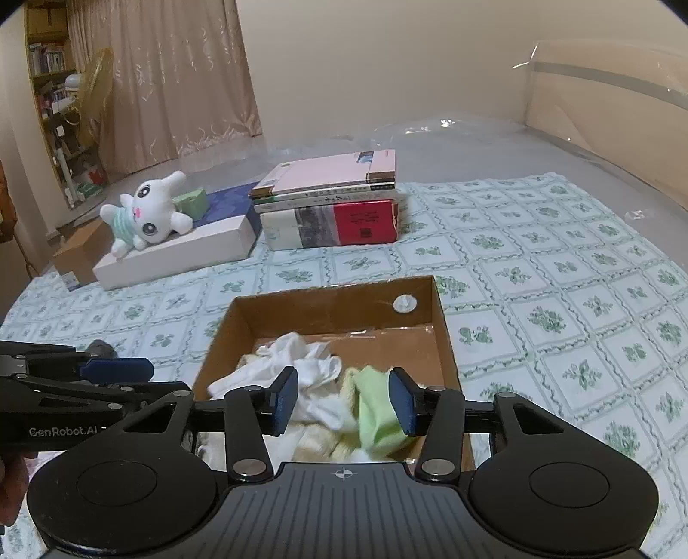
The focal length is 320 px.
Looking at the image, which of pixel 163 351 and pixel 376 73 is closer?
pixel 163 351

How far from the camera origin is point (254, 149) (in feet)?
4.40

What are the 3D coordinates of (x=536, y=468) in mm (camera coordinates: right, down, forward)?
(40, 35, 50)

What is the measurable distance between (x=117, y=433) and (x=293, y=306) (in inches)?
10.85

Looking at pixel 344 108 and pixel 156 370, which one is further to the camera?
pixel 344 108

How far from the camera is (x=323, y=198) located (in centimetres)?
47.5

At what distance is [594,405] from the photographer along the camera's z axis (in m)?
0.23

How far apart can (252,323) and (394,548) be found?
1.078 feet

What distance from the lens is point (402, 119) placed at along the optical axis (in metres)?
1.18

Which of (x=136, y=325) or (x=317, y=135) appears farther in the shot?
(x=317, y=135)

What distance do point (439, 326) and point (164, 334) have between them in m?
0.36

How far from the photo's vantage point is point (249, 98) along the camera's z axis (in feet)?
5.33

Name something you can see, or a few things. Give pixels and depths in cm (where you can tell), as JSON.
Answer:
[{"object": "small green box", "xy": [193, 199], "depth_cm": 55.8}, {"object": "light green cloth", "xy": [379, 408], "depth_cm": 21.8}, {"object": "white box", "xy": [180, 254], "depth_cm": 51.0}, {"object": "open cardboard box", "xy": [326, 301], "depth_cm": 32.7}, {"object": "white cloth", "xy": [300, 369]}, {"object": "white plush rabbit", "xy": [145, 214], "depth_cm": 48.1}]

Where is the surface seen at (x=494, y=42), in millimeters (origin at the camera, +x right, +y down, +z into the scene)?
(652, -1098, 940)

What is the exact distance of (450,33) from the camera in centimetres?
93.2

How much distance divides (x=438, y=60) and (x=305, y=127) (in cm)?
63.7

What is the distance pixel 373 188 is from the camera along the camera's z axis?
45.2 centimetres

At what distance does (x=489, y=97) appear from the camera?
1.11 metres
